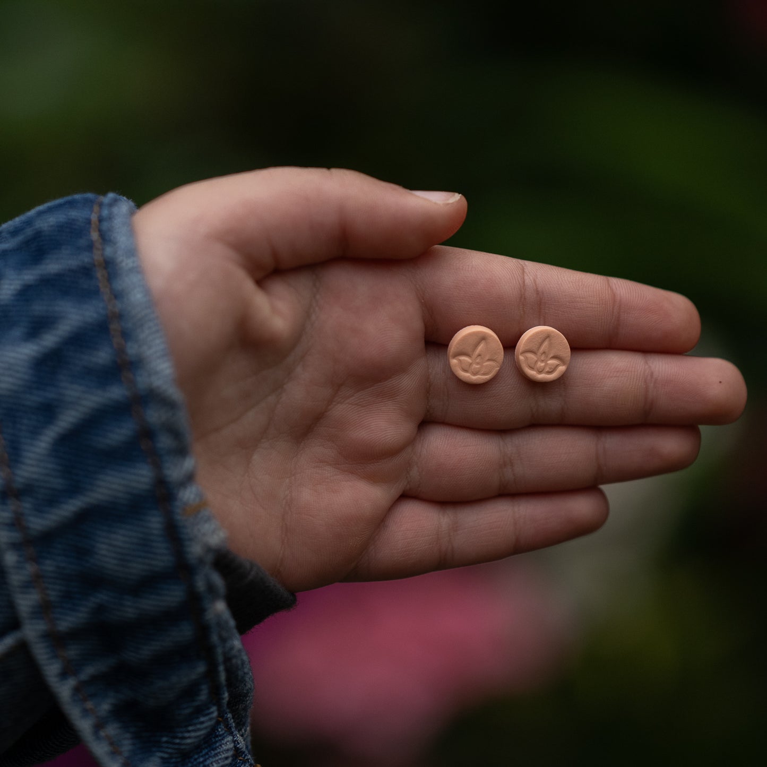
**Distance of the round stud earring at 475,354 from the lens? [centimetres] Return JSON.**
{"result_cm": 24.5}

**How much extra distance from the camera does the point at 706,379 have compared with the point at 39,260? [centimetres] Return JSON.**
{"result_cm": 5.8}

**What's the depth to the point at 94,281? [centimetres] Return JSON.**
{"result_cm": 19.7}

**Could you estimate how far the point at 758,595 is from the camera? [centimetres] Return JSON.**
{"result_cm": 31.5}

**What is the true 3D distance from the round stud earring at 475,354 to the point at 39,260? [centimetres] Return JSON.**
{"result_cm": 9.4}

